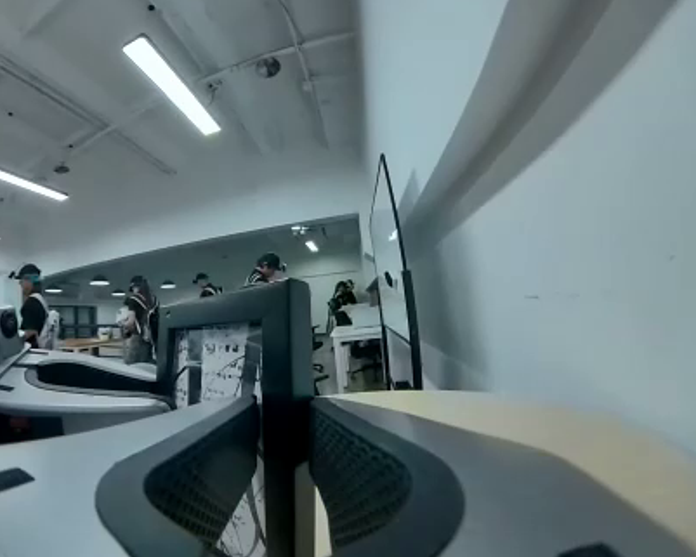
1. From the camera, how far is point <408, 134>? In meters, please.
1.168 m, roughly.
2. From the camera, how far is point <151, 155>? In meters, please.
2.864 m, roughly.
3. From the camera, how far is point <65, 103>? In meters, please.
1.381 m, roughly.
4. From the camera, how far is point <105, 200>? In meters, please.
3.348 m, roughly.
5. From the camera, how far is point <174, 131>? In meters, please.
2.623 m, roughly.
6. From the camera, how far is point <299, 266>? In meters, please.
5.134 m, roughly.
